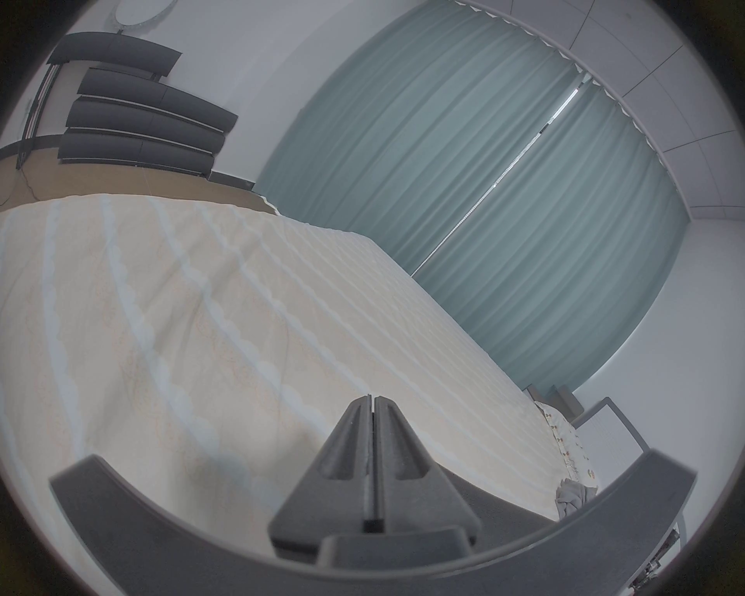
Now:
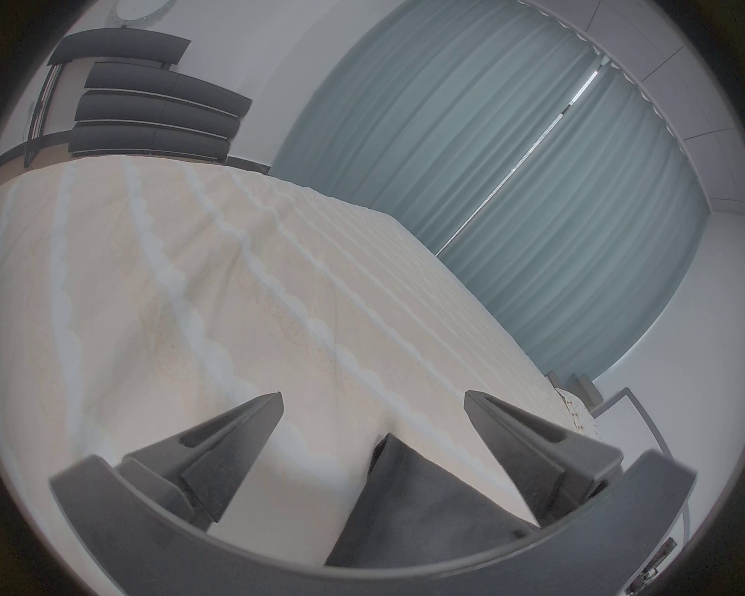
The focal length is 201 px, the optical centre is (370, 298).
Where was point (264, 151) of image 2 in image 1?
[249, 167]
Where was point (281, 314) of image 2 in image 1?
[234, 359]
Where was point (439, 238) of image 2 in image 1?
[417, 256]
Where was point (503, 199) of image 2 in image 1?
[480, 218]
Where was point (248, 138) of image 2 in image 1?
[233, 154]
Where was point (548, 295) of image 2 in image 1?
[526, 311]
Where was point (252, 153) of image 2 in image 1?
[236, 168]
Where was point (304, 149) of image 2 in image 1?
[287, 167]
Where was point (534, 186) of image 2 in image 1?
[511, 205]
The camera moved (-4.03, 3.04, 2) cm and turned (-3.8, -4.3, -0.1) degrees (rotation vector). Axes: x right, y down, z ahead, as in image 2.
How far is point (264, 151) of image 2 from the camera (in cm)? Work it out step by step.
In image 1: (249, 167)
Lens distortion: too large to triangulate
Depth by eye ≈ 140.2 cm
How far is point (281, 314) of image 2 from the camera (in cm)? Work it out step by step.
In image 1: (234, 359)
Lens distortion: too large to triangulate
Depth by eye ≈ 14.2 cm
